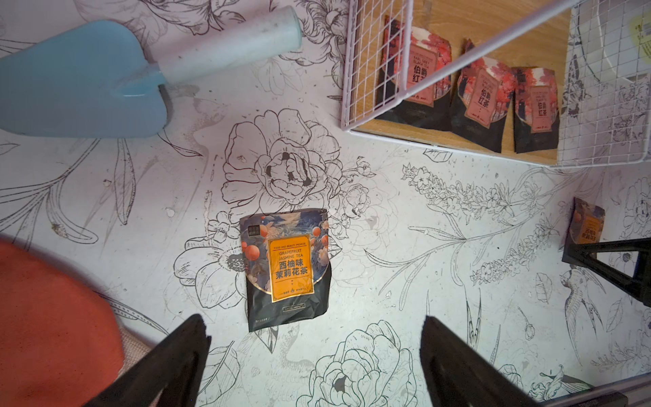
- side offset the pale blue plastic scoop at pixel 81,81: 0.155 m left
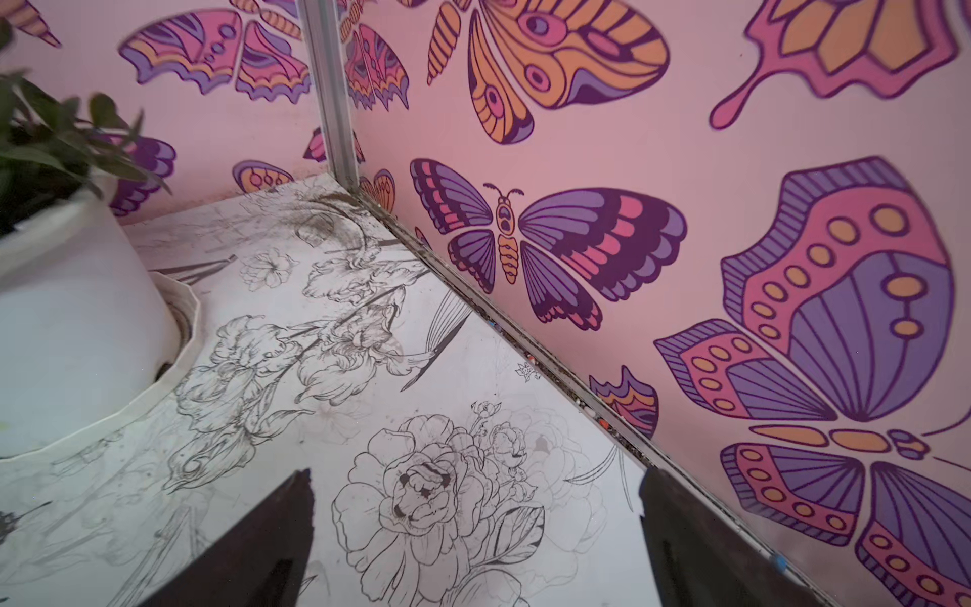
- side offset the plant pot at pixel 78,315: 0.234 m left
